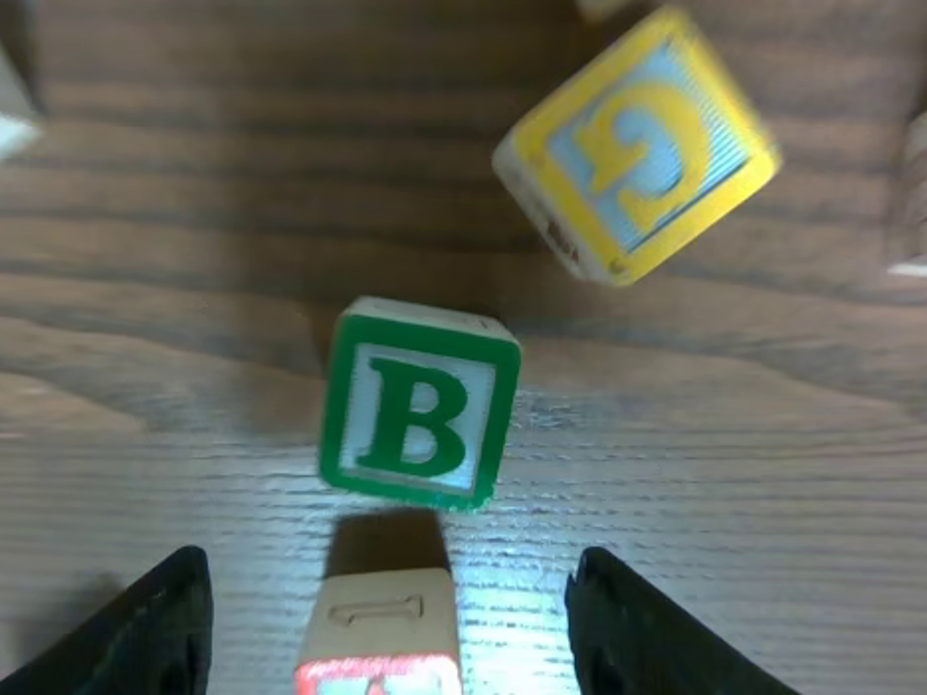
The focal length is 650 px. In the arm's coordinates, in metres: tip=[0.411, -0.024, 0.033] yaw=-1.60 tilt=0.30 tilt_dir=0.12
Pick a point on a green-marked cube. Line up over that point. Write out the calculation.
Green-marked cube: pixel (426, 363)
Where the gripper would land: (390, 479)
Gap right in the image: about 0.006 m
Gap up in the image: about 0.031 m
Image right, in the arm's axes = (cos(yaw), sin(yaw)) = (cos(-1.60), sin(-1.60)) = (-0.029, -1.000)
Image up, in the arm's axes = (-sin(yaw), cos(yaw)) = (1.000, -0.029)
Move = gap right * image right + gap up * image up = 0.006 * (-0.029, -1.000) + 0.031 * (1.000, -0.029) = (0.031, -0.007) m
Target = tip + move = (0.411, -0.024) + (0.031, -0.007) = (0.442, -0.031) m
Distance to move = sqrt(0.031^2 + (-0.007)^2) = 0.032 m
Lined up to begin with (within 0.02 m)? 0.032 >= 0.02, so no
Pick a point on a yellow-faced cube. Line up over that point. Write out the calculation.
Yellow-faced cube: pixel (642, 151)
Where the gripper would land: (390, 479)
Gap right in the image: about 0.038 m
Gap up in the image: about 0.063 m
Image right, in the arm's axes = (cos(yaw), sin(yaw)) = (cos(-1.60), sin(-1.60)) = (-0.029, -1.000)
Image up, in the arm's axes = (-sin(yaw), cos(yaw)) = (1.000, -0.029)
Move = gap right * image right + gap up * image up = 0.038 * (-0.029, -1.000) + 0.063 * (1.000, -0.029) = (0.062, -0.040) m
Target = tip + move = (0.411, -0.024) + (0.062, -0.040) = (0.473, -0.064) m
Distance to move = sqrt(0.062^2 + (-0.040)^2) = 0.074 m
Lined up to begin with (within 0.02 m)? 0.074 >= 0.02, so no
